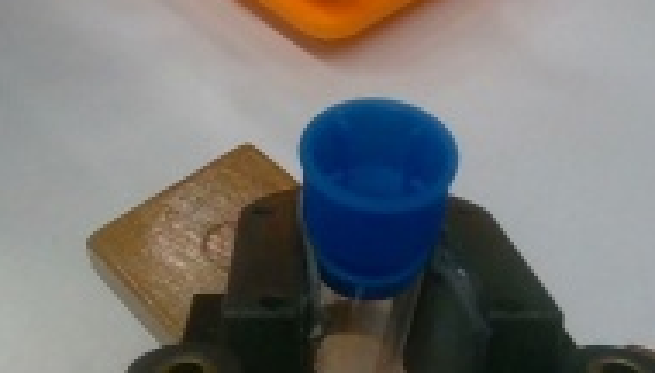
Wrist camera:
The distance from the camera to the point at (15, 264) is 21.8 cm.
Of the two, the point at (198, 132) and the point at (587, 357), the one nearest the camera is the point at (587, 357).
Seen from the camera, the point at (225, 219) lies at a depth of 12.3 cm.
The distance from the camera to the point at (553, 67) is 28.9 cm.
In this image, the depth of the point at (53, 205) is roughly 23.4 cm.
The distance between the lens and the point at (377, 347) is 8.6 cm.
